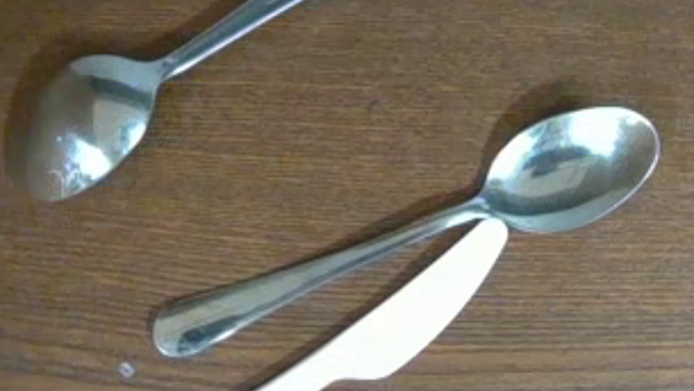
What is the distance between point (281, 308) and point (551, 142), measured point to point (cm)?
Somewhere around 11.7 cm.
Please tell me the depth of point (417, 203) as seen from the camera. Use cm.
Maybe 27.6 cm.
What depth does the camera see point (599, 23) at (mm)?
Its depth is about 281 mm.
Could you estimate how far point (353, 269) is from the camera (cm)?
About 27.4 cm from the camera.
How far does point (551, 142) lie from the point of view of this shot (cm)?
It's roughly 26.8 cm from the lens.
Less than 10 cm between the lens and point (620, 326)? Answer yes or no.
No.
